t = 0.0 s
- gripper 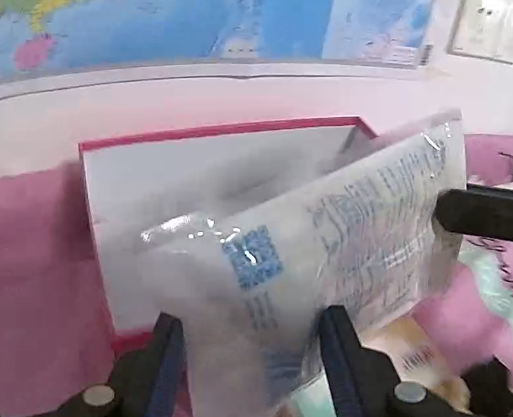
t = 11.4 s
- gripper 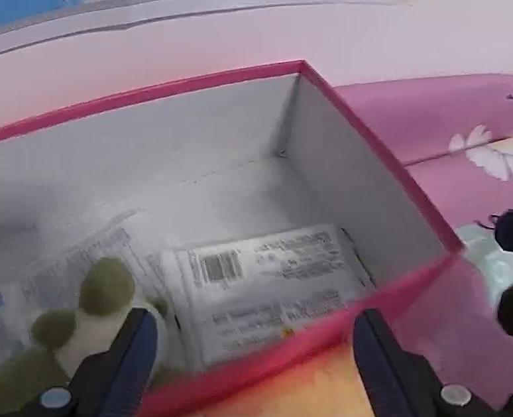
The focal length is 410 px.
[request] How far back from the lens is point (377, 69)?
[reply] About 36.1 cm.
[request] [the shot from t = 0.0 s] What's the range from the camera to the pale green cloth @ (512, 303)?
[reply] Roughly 38.1 cm from the viewpoint.
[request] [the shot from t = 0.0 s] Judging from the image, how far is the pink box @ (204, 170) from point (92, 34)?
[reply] I get 16.3 cm.
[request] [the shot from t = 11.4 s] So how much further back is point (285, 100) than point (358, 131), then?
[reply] Estimated 5.1 cm.
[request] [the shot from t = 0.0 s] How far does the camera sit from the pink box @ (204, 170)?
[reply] Roughly 38.4 cm.
